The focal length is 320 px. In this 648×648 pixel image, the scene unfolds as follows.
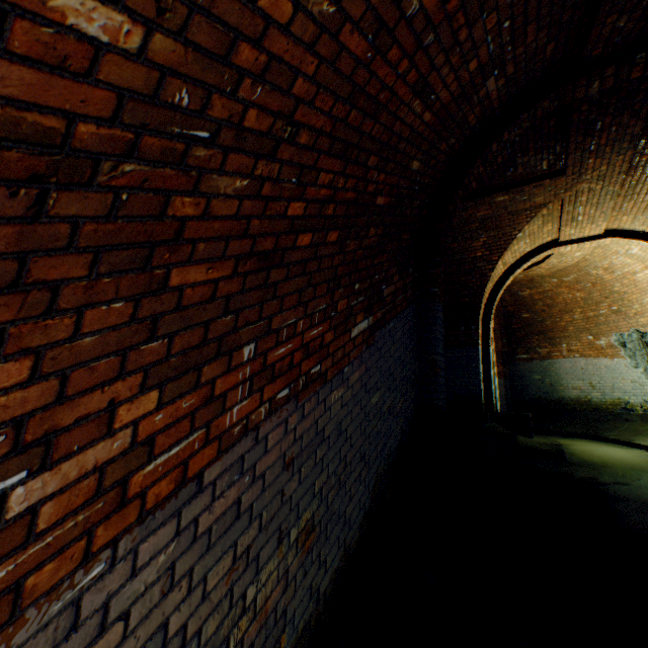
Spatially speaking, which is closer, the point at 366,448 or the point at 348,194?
the point at 348,194

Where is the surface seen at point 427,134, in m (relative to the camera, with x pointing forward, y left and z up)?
(2.85, -0.91, 1.67)

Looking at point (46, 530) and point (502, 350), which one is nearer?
point (46, 530)

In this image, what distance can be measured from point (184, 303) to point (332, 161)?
3.97ft

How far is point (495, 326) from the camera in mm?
11602

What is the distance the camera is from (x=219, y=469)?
1.42 m

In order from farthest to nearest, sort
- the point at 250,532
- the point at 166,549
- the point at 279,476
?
1. the point at 279,476
2. the point at 250,532
3. the point at 166,549

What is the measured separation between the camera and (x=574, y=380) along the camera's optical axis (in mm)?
10523

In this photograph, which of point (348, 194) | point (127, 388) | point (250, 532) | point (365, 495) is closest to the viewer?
point (127, 388)

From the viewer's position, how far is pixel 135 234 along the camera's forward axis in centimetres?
105

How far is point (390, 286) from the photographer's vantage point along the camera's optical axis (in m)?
3.29

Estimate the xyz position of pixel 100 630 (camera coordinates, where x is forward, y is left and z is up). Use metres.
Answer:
(1.01, 0.70, -0.96)

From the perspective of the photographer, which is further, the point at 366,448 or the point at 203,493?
the point at 366,448

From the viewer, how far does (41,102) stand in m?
0.76

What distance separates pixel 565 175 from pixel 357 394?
561 cm

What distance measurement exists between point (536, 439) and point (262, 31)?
868cm

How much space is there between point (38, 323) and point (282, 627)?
6.09 ft

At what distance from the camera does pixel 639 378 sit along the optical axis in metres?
8.99

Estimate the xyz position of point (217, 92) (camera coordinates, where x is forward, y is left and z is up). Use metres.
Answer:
(1.10, 0.36, 0.79)

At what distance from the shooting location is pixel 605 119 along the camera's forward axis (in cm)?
431

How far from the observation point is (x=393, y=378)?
3242 mm

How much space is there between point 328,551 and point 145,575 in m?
1.28

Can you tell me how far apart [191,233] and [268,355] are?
74cm
